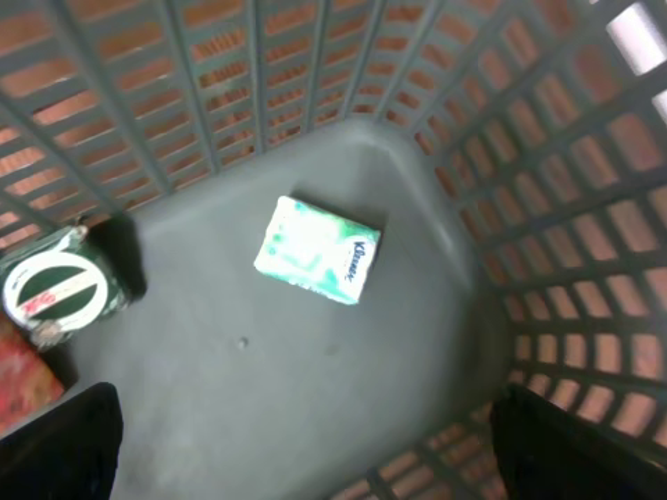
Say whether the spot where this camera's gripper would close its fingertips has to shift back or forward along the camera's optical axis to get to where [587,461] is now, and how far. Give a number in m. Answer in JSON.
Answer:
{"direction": "back", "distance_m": 0.028}

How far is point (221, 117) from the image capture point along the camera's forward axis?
0.842 feet

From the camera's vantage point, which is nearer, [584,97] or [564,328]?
[584,97]

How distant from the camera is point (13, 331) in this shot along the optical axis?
27.0cm

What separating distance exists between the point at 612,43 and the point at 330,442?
27.6cm

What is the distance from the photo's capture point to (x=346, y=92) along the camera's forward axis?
0.309 meters

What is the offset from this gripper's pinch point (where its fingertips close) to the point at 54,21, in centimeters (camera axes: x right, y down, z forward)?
(-8.8, -11.2, 5.1)

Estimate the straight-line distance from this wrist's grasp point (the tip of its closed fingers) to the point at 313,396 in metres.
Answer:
0.233

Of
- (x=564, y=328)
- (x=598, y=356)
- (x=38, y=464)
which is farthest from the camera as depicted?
(x=564, y=328)

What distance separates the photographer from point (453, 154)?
317mm

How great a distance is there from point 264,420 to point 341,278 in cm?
11.2

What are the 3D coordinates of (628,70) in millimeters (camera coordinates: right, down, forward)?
(121, -74, 193)

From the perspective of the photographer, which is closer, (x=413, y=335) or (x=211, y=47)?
(x=211, y=47)

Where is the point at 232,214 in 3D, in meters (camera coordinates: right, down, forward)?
(-0.074, -0.026, 0.326)

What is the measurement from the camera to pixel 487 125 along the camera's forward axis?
276mm

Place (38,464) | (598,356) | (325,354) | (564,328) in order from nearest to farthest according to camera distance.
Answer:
(38,464)
(598,356)
(564,328)
(325,354)

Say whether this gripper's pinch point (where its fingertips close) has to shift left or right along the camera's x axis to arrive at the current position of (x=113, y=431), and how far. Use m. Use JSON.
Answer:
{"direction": "left", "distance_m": 0.038}

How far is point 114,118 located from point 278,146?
14.3 cm

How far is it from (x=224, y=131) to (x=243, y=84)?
42mm

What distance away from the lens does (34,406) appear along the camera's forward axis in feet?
0.843

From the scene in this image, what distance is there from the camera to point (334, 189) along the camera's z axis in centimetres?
34.4

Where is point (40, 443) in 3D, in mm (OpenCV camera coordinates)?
(-45, 30, 65)

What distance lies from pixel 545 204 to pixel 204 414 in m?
0.253

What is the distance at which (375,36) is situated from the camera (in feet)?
0.856

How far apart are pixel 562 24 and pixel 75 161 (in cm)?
24.1

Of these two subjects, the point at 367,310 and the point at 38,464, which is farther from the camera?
the point at 367,310

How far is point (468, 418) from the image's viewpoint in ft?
1.031
